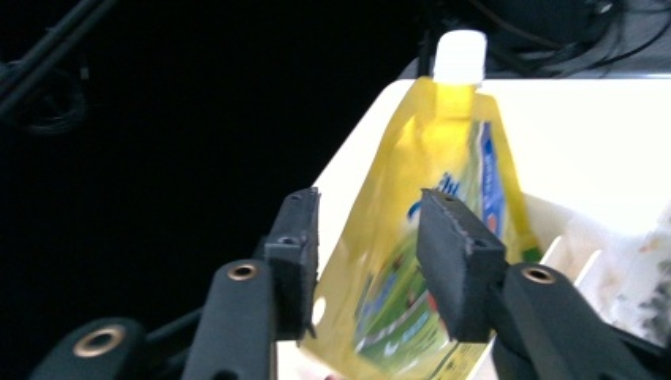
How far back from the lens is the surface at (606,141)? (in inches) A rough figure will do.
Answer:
Around 12 inches
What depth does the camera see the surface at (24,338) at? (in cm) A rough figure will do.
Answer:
Around 83 centimeters
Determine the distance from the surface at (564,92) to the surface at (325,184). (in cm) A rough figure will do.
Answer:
Around 30 centimeters
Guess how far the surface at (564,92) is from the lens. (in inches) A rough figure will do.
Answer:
Around 14 inches
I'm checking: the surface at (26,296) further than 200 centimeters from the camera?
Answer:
No
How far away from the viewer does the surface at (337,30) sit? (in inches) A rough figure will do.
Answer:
Around 44 inches
